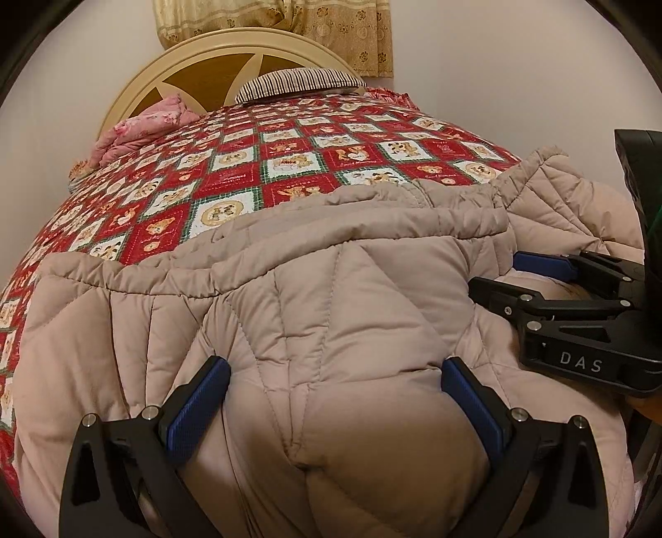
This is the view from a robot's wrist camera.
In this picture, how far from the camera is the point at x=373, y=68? Looks like 119.3 cm.
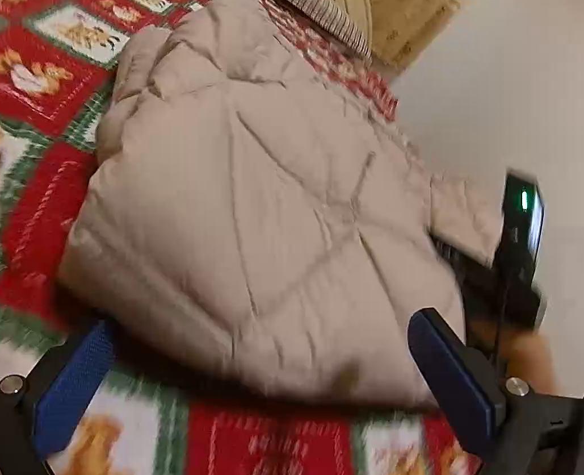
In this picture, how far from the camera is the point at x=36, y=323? Looks like 10.0 cm.
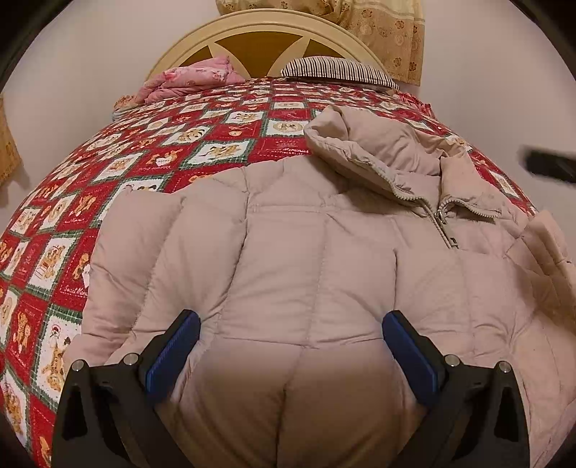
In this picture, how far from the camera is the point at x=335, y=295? Looks like 10.3 cm.
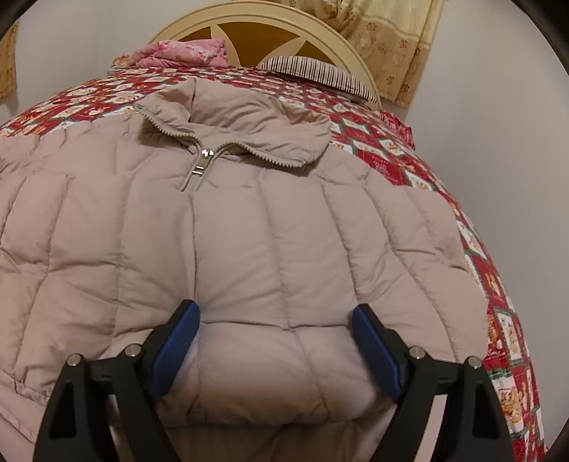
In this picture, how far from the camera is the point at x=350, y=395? Looks like 7.3 cm.
